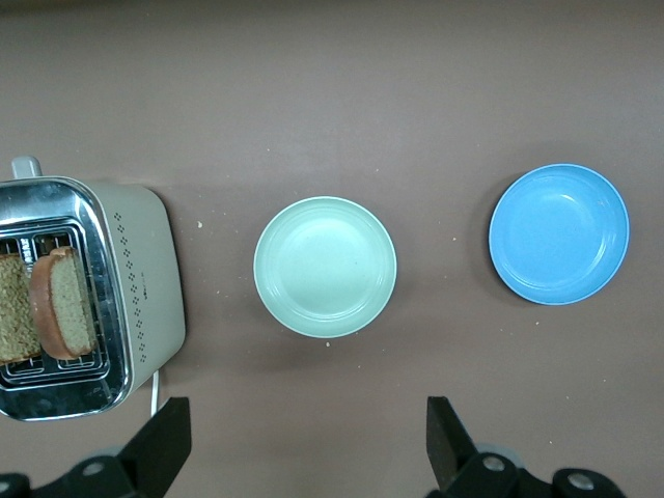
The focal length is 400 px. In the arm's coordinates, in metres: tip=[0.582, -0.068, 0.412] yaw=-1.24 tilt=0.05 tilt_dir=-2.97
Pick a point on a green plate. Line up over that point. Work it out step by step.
Green plate: pixel (326, 258)
Spot straight below the gripper: (330, 258)
Error right in the picture ≈ -0.007 m
Error up in the picture ≈ -0.001 m
Picture right, in the arm's axes = (cos(yaw), sin(yaw)) = (cos(-1.24), sin(-1.24)) = (0.325, -0.946)
Picture up, in the arm's axes = (-sin(yaw), cos(yaw)) = (0.946, 0.325)
Move = error right × picture right + error up × picture up = -0.007 × (0.325, -0.946) + (-0.001) × (0.946, 0.325) = (-0.003, 0.006) m
New position = tip + move = (0.582, -0.068) + (-0.003, 0.006) = (0.579, -0.062) m
Distance to move = √((-0.003)² + 0.006²) = 0.007 m
Lined up already (within 0.02 m)? 0.007 < 0.02, so yes
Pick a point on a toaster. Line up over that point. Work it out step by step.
Toaster: pixel (116, 225)
Spot straight below the gripper: (330, 258)
Error right in the picture ≈ -0.223 m
Error up in the picture ≈ 0.061 m
Picture right, in the arm's axes = (cos(yaw), sin(yaw)) = (cos(-1.24), sin(-1.24)) = (0.325, -0.946)
Picture up, in the arm's axes = (-sin(yaw), cos(yaw)) = (0.946, 0.325)
Move = error right × picture right + error up × picture up = -0.223 × (0.325, -0.946) + 0.061 × (0.946, 0.325) = (-0.015, 0.231) m
New position = tip + move = (0.582, -0.068) + (-0.015, 0.231) = (0.567, 0.163) m
Distance to move = √((-0.015)² + 0.231²) = 0.231 m
Lined up already (within 0.02 m)? 0.231 ≥ 0.02, so no
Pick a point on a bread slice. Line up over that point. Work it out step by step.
Bread slice: pixel (58, 289)
Spot straight below the gripper: (330, 258)
Error right in the picture ≈ -0.249 m
Error up in the picture ≈ 0.006 m, after correcting for the viewing angle (in raw pixels, the point is below the landing spot)
Picture right, in the arm's axes = (cos(yaw), sin(yaw)) = (cos(-1.24), sin(-1.24)) = (0.325, -0.946)
Picture up, in the arm's axes = (-sin(yaw), cos(yaw)) = (0.946, 0.325)
Move = error right × picture right + error up × picture up = -0.249 × (0.325, -0.946) + 0.006 × (0.946, 0.325) = (-0.075, 0.238) m
New position = tip + move = (0.582, -0.068) + (-0.075, 0.238) = (0.507, 0.170) m
Distance to move = √((-0.075)² + 0.238²) = 0.250 m
Lined up already (within 0.02 m)? 0.250 ≥ 0.02, so no
